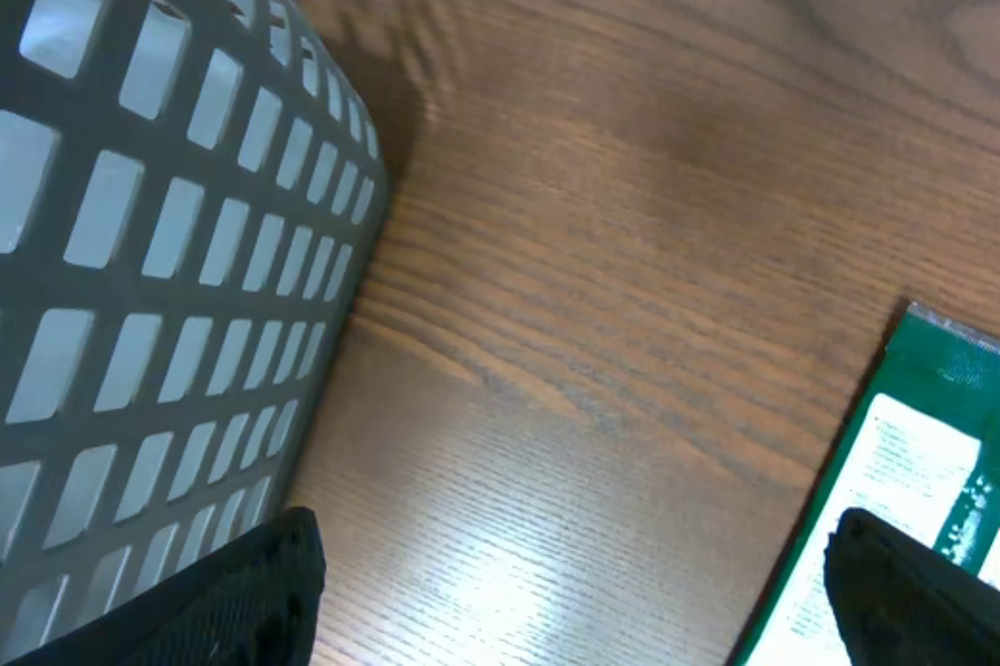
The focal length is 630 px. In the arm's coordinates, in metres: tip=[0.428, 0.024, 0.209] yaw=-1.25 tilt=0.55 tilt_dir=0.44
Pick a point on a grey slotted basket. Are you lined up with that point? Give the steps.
Grey slotted basket: at (173, 187)
Where the gripper would land: (600, 427)
Gap right in the picture ≈ -0.103 m
Gap up in the picture ≈ 0.072 m
Picture right, in the arm's axes = (cos(yaw), sin(yaw)) = (cos(-1.25), sin(-1.25)) = (0.315, -0.949)
Picture up, in the arm's axes = (-sin(yaw), cos(yaw)) = (0.949, 0.315)
Move = gap right × picture right + gap up × picture up = -0.103 × (0.315, -0.949) + 0.072 × (0.949, 0.315) = (0.036, 0.120) m
Target = tip + move = (0.428, 0.024) + (0.036, 0.120) = (0.464, 0.144) m
Distance to move = √(0.036² + 0.120²) = 0.125 m
Lined up (within 0.02 m)? 0.125 ≥ 0.02, so no
